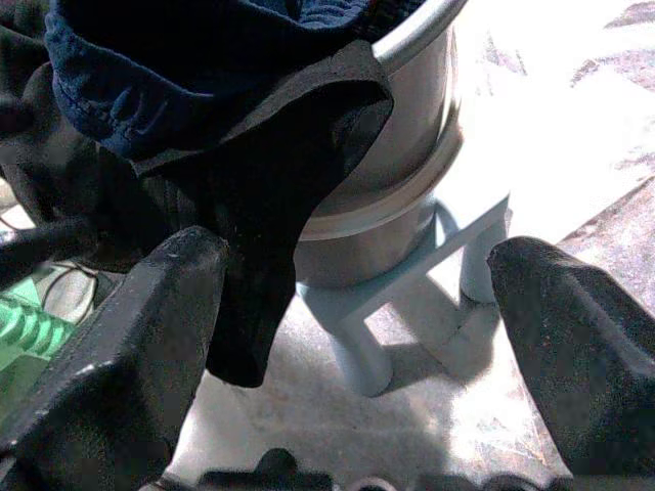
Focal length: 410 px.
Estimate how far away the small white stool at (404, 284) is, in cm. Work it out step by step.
Actual span ~ 28.7 cm
Endpoints: (333, 345), (507, 198)
Apparent span = sqrt((507 - 333)**2 + (345 - 198)**2) = 228 px
Depth = focal length * actual span / apparent span = 410 * 28.7 / 228 = 51.6 cm
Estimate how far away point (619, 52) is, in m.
0.866
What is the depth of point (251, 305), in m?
0.237
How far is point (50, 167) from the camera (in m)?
0.226
